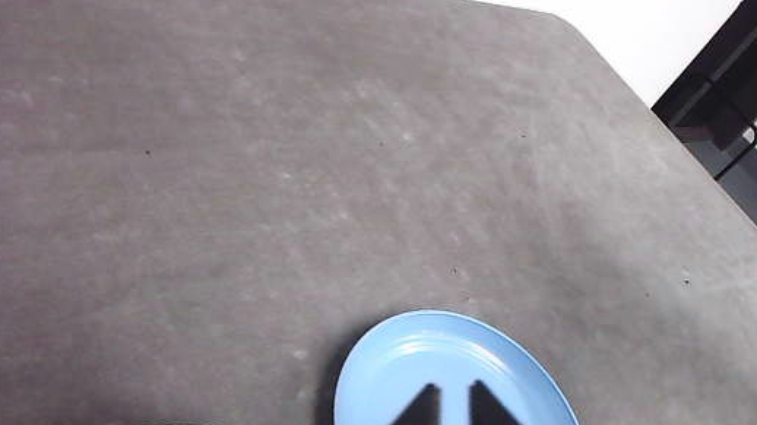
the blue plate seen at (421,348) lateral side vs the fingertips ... Left
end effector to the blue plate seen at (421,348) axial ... 340 mm
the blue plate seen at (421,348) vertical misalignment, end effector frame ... Down: 181 mm
